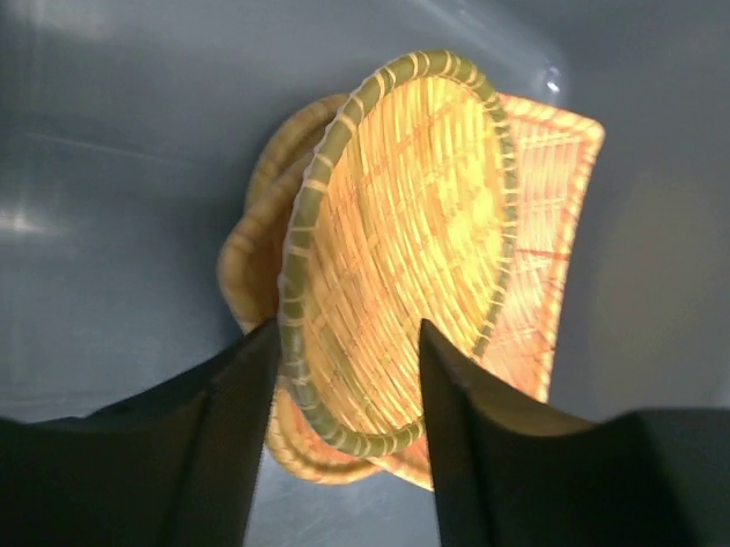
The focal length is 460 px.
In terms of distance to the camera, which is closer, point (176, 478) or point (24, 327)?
point (176, 478)

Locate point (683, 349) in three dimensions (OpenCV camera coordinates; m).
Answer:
(0.180, 0.043, 0.253)

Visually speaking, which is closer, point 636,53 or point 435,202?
point 435,202

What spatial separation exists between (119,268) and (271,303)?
0.07 m

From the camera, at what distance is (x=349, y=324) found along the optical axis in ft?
0.63

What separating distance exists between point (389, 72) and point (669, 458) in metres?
0.15

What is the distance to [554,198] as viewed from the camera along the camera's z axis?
267mm

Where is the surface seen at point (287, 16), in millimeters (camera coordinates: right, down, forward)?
(-34, -111, 196)

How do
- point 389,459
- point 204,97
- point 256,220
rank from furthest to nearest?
point 389,459 > point 204,97 > point 256,220

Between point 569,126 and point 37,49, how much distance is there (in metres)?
0.24

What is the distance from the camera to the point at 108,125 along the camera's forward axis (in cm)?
16.7

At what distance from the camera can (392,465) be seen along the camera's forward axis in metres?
0.22

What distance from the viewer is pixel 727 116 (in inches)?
9.45

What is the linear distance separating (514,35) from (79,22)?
0.22 meters

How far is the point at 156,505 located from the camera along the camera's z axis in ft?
0.21

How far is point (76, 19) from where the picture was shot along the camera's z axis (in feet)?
0.51

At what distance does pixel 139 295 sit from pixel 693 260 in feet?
0.93

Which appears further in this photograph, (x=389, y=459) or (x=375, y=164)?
(x=389, y=459)

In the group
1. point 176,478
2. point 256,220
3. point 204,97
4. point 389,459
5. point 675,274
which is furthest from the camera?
point 675,274

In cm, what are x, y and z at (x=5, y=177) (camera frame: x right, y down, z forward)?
(-12.1, -3.2, 15.2)

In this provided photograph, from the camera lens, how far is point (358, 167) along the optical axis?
171mm

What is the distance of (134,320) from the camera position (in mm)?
185

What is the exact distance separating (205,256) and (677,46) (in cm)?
27.3
